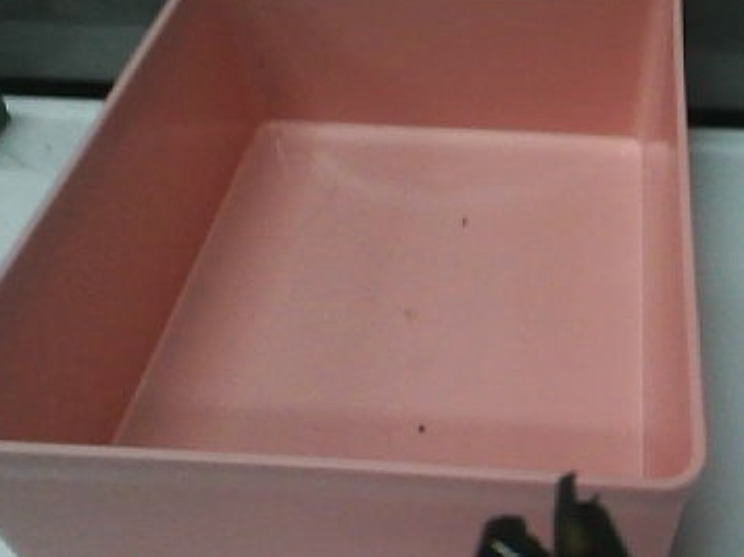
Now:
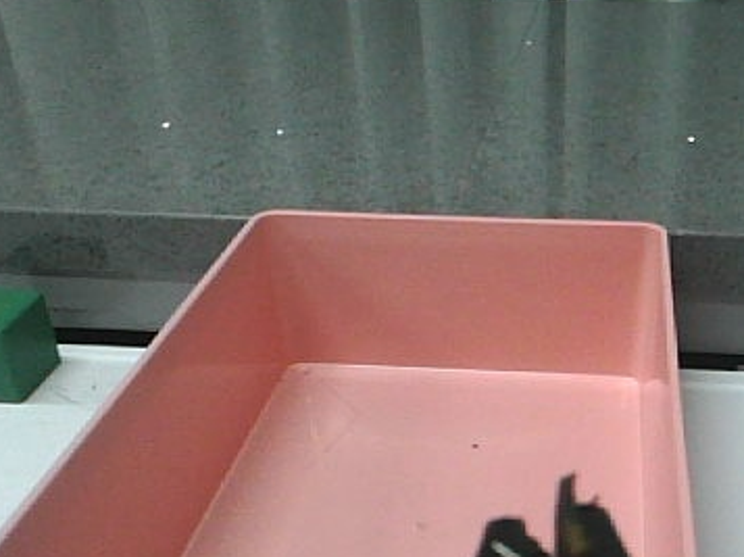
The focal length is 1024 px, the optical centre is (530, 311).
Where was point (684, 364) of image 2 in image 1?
[692, 123]
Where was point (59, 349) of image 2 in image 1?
[6, 103]
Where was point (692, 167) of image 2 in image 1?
out of view
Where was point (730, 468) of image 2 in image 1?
[737, 242]
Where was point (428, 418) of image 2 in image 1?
[413, 186]
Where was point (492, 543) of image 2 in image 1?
on the gripper
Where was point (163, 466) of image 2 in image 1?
[125, 256]
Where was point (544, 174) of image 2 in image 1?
out of view
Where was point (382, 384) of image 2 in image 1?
[362, 146]
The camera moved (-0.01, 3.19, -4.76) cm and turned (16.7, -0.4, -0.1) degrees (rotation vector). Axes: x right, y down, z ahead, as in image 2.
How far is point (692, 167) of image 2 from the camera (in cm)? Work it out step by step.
In image 1: out of view, so can't triangulate
Estimated depth ≈ 69.0 cm
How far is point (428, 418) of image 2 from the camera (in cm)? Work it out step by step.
In image 1: (413, 186)
Lens distortion: small
With the camera's turn undone = (413, 186) rotated by (-16.7, 0.4, 0.1) degrees = (419, 487)
Shift in y = 487 − 418 = 69 px
Pixels from centre = 487 − 311 = 176 px
Depth = (focal length × move down − pixels from centre × move ahead) ÷ shift = (1024 × 3.19 − 176 × (-4.76)) ÷ 69 = (3266.56 − (-837.76)) ÷ 69 = 4104.32 ÷ 69 = 59.5 cm
